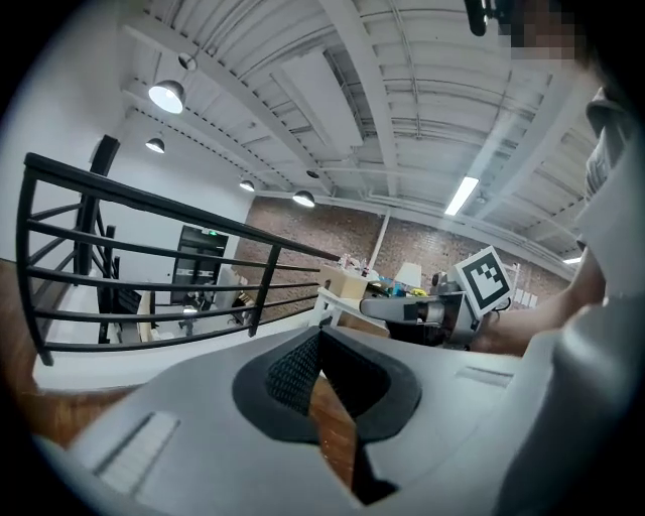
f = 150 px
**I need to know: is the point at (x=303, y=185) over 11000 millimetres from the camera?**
No.

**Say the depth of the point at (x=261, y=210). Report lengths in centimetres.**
Roughly 591 centimetres.

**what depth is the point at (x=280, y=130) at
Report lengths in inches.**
It's about 91 inches away.

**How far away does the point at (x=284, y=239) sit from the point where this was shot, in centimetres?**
116 centimetres, roughly.

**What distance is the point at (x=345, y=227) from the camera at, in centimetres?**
Roughly 419 centimetres from the viewpoint.

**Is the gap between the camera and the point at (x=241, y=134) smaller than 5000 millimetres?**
Yes.

